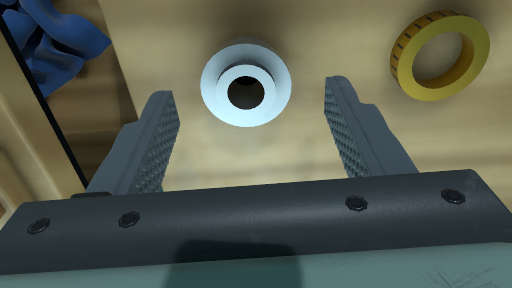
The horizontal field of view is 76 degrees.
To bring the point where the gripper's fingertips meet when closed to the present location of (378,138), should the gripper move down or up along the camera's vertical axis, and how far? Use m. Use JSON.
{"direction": "down", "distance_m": 0.019}

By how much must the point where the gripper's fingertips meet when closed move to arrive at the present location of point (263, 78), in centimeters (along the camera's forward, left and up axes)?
(0.1, -0.7, 1.2)

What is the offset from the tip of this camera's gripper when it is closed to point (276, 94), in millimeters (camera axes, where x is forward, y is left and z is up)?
(12, -14, 5)

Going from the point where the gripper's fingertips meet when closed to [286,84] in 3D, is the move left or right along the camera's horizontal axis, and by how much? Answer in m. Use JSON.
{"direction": "right", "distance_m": 0.019}

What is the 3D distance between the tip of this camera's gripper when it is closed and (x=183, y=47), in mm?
54

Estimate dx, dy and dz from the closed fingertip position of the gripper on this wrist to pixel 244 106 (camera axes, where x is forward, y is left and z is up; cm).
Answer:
(1.4, 0.3, -0.1)

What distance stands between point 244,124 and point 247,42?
0.152 feet

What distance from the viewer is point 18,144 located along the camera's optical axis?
0.15 meters

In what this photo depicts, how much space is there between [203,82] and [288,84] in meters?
0.04

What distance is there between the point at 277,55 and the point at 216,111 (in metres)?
0.04

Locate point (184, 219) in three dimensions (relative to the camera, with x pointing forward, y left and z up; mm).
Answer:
(72, 16, -17)

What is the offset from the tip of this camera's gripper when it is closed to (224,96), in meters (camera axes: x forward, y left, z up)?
(0.006, 0.013, 0.003)

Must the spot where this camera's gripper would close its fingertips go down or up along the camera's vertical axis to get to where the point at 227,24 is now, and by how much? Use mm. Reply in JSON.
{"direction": "up", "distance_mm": 43}

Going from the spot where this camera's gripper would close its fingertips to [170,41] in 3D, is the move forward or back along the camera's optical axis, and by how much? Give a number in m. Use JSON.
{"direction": "forward", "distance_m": 0.019}

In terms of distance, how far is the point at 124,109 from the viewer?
0.52 m

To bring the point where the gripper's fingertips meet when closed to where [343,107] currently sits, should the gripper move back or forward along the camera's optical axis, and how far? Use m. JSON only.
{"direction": "back", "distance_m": 0.032}

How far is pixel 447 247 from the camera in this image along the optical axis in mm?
61

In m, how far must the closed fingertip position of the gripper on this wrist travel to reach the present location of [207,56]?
0.04

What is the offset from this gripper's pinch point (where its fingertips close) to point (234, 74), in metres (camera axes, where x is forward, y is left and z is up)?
(0.000, 0.008, 0.013)

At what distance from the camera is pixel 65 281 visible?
6.1 centimetres
